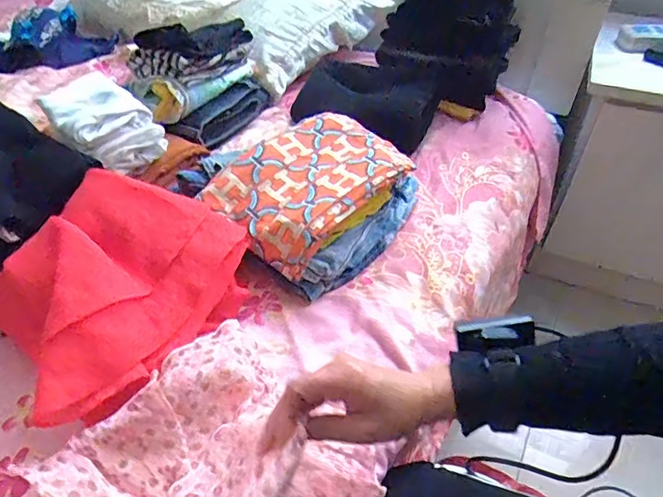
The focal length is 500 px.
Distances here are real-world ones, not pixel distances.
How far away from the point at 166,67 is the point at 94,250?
37.3 centimetres

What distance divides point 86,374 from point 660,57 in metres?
1.077

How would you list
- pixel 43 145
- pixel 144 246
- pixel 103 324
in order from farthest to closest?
pixel 43 145 > pixel 144 246 > pixel 103 324

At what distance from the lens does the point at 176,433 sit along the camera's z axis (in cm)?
46.4

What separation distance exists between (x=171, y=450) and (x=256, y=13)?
80.3 cm

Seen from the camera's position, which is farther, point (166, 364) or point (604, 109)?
point (604, 109)

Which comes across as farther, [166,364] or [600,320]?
[600,320]

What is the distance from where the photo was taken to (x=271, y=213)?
634mm

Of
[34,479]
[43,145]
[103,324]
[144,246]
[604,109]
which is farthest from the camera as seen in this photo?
[604,109]

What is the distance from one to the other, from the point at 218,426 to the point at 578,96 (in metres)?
0.866

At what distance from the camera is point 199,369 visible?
48.0 cm

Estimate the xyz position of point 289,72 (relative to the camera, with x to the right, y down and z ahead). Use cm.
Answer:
(-8.0, -33.0, 94.4)

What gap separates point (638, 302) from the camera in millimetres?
1209

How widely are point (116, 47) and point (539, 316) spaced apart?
3.857 ft

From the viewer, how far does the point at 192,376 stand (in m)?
0.474

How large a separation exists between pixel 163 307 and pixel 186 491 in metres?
0.181

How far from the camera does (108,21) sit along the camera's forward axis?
1089 millimetres

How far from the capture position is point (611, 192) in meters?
1.037

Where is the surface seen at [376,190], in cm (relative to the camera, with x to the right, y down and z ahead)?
(5.9, -7.6, 65.7)

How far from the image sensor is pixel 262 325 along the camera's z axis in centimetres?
60.1

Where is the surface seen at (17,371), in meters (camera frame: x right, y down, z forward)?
(-0.334, 0.131, 0.536)

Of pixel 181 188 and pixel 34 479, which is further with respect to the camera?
pixel 181 188

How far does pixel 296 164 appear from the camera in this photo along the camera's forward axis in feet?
2.237
